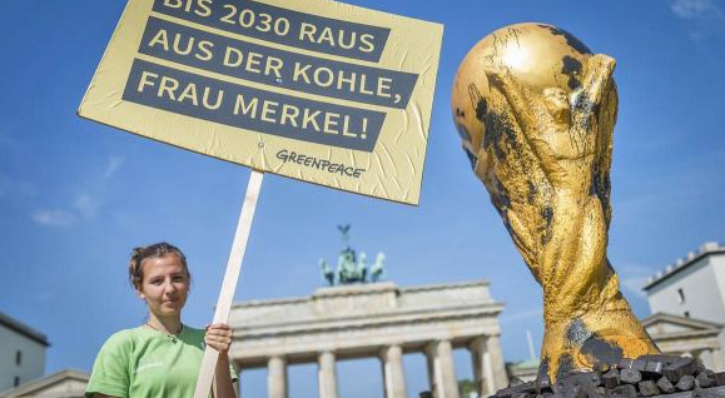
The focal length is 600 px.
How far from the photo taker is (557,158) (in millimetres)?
4193

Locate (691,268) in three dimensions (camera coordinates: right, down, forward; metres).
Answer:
(28.31, 5.97, 51.74)

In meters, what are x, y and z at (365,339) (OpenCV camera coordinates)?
(0.16, 8.86, 37.83)

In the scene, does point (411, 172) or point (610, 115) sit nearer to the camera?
point (411, 172)

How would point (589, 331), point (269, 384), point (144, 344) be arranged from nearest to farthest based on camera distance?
point (144, 344), point (589, 331), point (269, 384)

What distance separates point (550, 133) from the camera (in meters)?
4.24

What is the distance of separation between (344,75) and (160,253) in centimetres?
146

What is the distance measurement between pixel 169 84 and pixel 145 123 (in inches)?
11.8

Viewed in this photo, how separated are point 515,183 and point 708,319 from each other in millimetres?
54175

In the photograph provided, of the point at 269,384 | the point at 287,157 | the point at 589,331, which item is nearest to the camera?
the point at 287,157

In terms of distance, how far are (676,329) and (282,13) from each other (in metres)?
46.1

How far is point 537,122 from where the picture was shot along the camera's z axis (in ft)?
14.0

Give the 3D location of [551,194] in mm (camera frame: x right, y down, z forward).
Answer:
(1316, -30, 4189)

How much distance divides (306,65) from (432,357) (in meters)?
39.0

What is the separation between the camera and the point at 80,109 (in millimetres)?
2966

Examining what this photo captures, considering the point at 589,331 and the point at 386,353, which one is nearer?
the point at 589,331

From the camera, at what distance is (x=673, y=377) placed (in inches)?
126

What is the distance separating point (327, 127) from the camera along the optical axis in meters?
3.17

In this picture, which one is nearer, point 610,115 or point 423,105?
point 423,105

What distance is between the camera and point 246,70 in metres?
3.29

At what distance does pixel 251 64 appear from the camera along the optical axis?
3.32 metres

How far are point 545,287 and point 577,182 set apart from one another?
76cm

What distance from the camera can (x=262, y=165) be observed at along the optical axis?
9.57 ft
